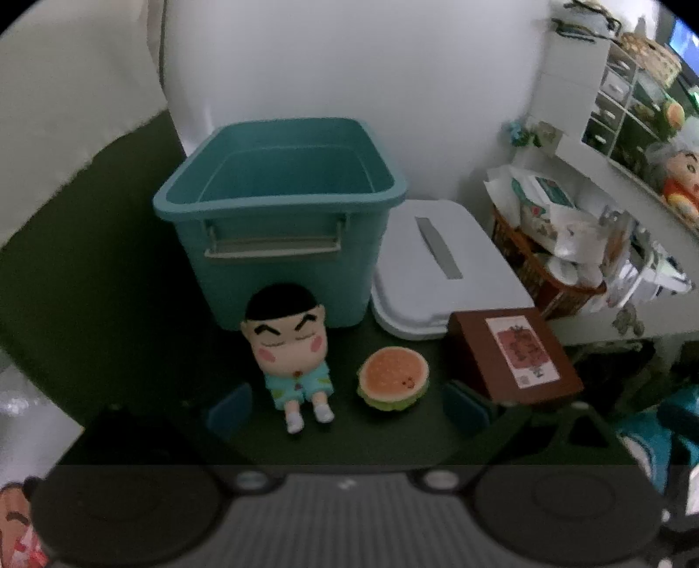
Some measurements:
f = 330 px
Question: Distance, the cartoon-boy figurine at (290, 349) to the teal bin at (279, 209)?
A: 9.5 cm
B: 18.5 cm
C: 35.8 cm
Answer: A: 9.5 cm

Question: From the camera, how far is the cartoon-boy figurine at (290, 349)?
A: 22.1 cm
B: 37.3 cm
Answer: A: 22.1 cm

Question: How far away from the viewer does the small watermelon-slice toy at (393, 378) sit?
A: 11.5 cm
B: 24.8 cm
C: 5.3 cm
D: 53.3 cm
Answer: B: 24.8 cm

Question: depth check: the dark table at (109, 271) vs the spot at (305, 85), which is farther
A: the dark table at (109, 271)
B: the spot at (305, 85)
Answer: B: the spot at (305, 85)

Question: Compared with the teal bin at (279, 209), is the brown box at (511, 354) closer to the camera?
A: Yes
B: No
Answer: B: No

